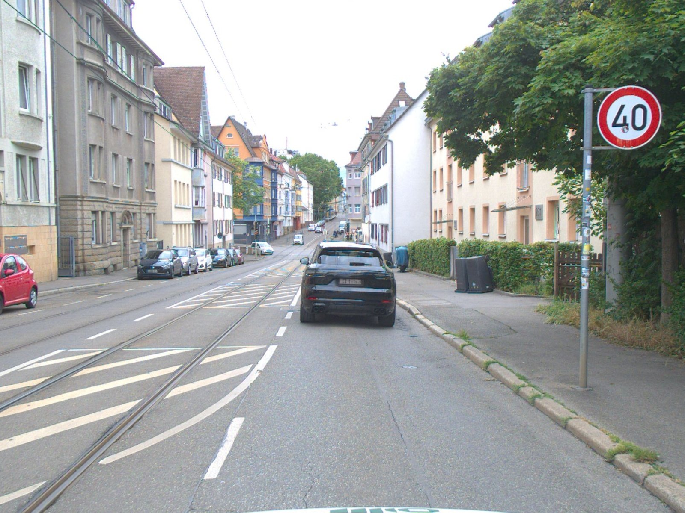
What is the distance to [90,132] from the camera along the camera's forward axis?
3513cm

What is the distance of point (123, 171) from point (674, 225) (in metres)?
36.2

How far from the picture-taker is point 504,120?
37.3 ft

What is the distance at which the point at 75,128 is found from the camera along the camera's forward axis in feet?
111

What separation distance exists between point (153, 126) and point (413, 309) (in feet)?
118

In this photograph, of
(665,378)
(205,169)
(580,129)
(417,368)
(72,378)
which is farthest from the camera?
(205,169)

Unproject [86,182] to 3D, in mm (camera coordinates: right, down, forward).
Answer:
(-12811, -3519, 34678)

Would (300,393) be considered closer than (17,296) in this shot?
Yes

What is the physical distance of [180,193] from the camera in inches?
2241

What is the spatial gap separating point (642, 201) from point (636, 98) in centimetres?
254

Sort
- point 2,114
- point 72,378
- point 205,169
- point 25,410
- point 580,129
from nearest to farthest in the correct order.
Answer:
point 25,410 → point 72,378 → point 580,129 → point 2,114 → point 205,169

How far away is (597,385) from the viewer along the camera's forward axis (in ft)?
23.5

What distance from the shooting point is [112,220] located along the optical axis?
40.0 metres

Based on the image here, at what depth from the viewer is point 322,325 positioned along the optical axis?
13447 millimetres

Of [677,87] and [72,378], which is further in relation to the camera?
[72,378]

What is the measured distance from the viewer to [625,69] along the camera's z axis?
23.3 ft

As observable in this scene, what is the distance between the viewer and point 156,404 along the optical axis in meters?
6.89

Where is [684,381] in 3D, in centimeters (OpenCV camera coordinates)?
(359, 126, 723)

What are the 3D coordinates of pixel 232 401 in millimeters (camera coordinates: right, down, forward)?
(-1097, 1384, 6917)

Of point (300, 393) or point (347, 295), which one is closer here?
point (300, 393)

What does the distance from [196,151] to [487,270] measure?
4928cm

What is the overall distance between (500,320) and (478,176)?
22.3 meters

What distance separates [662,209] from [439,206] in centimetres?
3753
